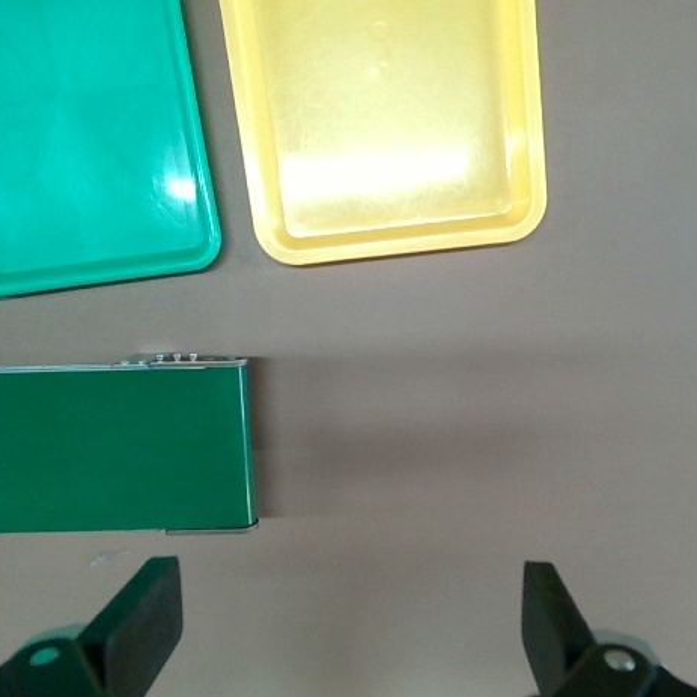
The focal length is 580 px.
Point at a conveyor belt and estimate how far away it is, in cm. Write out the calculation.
Pixel: (76, 449)
Endpoints: (80, 366), (83, 530)
Size in pixels = sqrt((83 - 80)**2 + (530 - 366)**2) = 164 px
True size ~ 14.9 cm
Depth = focal length * true size / size in pixels = 580 * 14.9 / 164 = 52.7 cm
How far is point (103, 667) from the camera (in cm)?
11.3
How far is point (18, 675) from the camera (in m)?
0.101
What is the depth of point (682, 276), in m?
0.564
